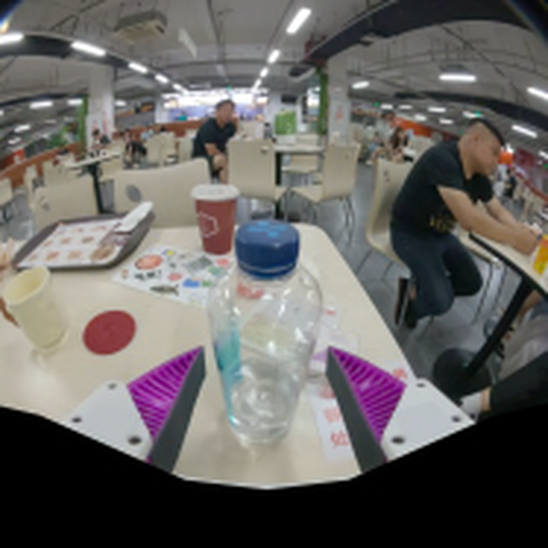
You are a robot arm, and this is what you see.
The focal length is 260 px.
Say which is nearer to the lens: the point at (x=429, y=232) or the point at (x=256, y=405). point at (x=256, y=405)
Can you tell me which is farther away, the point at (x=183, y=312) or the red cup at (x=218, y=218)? red cup at (x=218, y=218)
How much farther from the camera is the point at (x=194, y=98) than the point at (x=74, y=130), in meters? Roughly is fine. 1.7
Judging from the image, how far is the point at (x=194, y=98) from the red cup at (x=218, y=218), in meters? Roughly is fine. 7.9
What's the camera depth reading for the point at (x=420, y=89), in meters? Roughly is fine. 5.1
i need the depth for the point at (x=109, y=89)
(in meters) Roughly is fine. 4.1
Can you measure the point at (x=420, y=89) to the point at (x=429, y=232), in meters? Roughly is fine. 7.6
